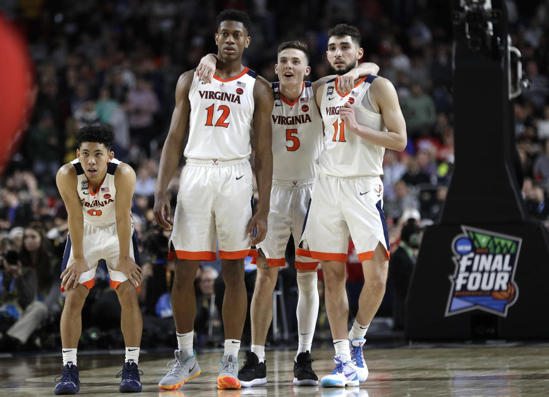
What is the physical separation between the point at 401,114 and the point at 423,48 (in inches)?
423

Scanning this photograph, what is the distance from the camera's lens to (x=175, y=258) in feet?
18.2

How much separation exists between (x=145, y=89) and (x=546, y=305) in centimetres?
1013

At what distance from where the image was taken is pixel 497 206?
773 centimetres

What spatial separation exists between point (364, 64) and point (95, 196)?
225 cm

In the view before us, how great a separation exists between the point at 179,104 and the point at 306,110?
1.01 m

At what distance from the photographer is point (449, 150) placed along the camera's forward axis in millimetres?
13445

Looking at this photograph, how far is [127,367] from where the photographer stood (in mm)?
5426

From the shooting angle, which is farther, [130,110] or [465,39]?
[130,110]

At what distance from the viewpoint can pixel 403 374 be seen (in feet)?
19.4

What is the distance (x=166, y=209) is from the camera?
554 centimetres

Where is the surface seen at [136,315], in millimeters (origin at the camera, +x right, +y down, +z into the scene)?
(-999, 853, 5566)

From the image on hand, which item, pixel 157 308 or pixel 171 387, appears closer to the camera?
pixel 171 387

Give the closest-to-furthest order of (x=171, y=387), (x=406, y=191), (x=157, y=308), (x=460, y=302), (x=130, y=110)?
(x=171, y=387) < (x=460, y=302) < (x=157, y=308) < (x=406, y=191) < (x=130, y=110)

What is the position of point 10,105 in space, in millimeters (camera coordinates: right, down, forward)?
(-5030, -1773, 14602)

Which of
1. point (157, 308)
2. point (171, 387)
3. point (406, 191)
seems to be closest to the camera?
point (171, 387)

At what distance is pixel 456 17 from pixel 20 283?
611 cm

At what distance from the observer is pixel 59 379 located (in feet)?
20.6

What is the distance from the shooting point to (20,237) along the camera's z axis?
10367 millimetres

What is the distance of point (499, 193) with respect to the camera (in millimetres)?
7711

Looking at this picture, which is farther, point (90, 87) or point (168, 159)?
point (90, 87)

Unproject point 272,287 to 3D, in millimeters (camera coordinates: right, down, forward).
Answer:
(-14, 678, 5859)

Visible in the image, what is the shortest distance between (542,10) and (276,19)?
5812mm
